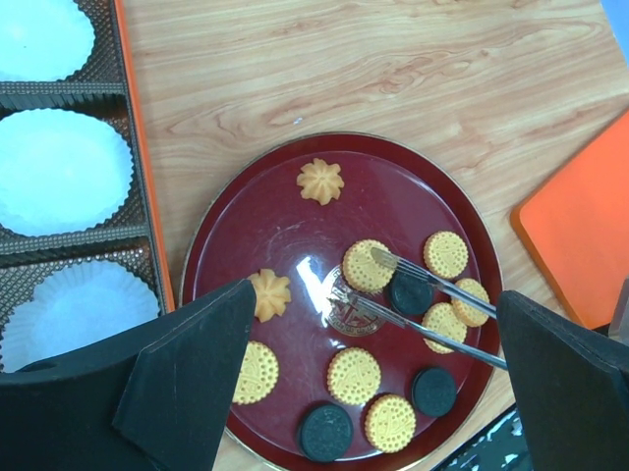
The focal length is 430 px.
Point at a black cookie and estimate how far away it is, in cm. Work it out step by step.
Location: (325, 429)
Endpoints: (298, 432), (353, 432)
Apparent span = 353 - 298 = 55 px
Actual span ≈ 4.6 cm
Depth = focal length · actual span / apparent span = 430 · 4.6 / 55 = 36.0 cm
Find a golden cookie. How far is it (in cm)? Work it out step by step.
Location: (354, 375)
Endpoints: (354, 347), (354, 404)
Apparent span = 404 - 347 = 57 px
Actual span ≈ 4.8 cm
Depth = focal length · actual span / apparent span = 430 · 4.8 / 57 = 36.2 cm
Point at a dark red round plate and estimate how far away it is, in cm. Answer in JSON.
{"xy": [267, 230], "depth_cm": 36.7}
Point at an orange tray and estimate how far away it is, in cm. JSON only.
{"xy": [608, 221], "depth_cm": 55.1}
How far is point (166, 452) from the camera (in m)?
0.090
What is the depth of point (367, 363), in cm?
37.3
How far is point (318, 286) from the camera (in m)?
0.377
